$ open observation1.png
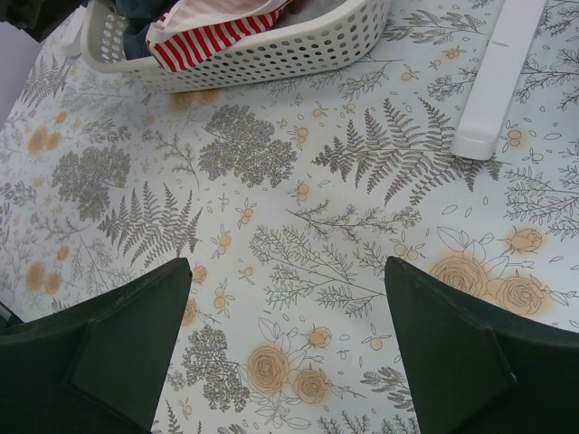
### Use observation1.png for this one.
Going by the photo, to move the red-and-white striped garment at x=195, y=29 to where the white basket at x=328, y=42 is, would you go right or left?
right

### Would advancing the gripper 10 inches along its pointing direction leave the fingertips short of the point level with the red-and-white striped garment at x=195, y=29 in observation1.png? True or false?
false

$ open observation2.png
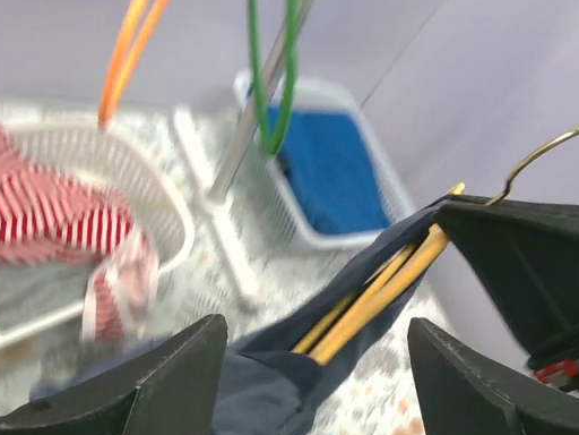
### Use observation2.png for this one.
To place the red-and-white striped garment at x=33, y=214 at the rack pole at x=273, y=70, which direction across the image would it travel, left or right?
right

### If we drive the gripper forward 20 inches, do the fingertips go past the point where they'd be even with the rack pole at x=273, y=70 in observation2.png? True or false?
true

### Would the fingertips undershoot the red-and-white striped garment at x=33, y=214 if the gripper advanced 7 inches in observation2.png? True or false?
true

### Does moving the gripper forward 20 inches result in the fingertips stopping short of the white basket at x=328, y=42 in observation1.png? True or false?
false

